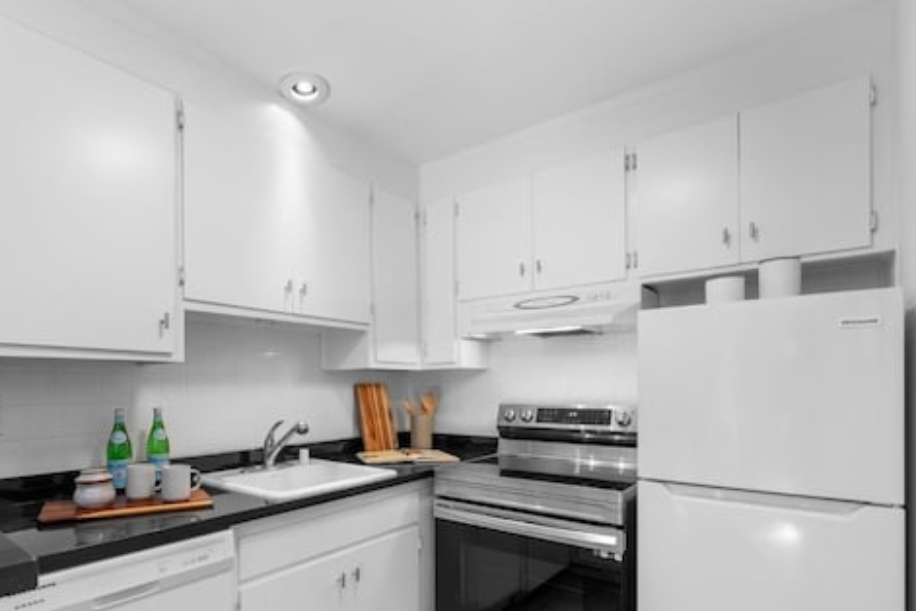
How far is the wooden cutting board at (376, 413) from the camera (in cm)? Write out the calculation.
Edge pixels: (369, 382), (381, 452)
Real size: about 37.6 cm
Apparent size = sqrt((381 - 369)^2 + (452 - 382)^2) = 71 px
Focal length: about 540 px
Depth = focal length * real size / apparent size = 540 * 37.6 / 71 = 286.0 cm
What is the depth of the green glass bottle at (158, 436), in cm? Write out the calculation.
Edge pixels: (160, 408), (156, 465)
Real size: about 20.2 cm
Apparent size = sqrt((160 - 156)^2 + (465 - 408)^2) = 57 px
Depth = focal length * real size / apparent size = 540 * 20.2 / 57 = 191.4 cm
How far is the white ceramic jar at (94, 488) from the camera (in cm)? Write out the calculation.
Edge pixels: (73, 492), (116, 492)
Real size: about 12.0 cm
Apparent size = 116 - 73 = 43 px
Depth = focal length * real size / apparent size = 540 * 12.0 / 43 = 150.7 cm
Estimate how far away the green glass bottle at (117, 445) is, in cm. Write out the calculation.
Edge pixels: (119, 408), (118, 491)
Real size: about 27.7 cm
Apparent size = sqrt((119 - 118)^2 + (491 - 408)^2) = 83 px
Depth = focal length * real size / apparent size = 540 * 27.7 / 83 = 180.2 cm
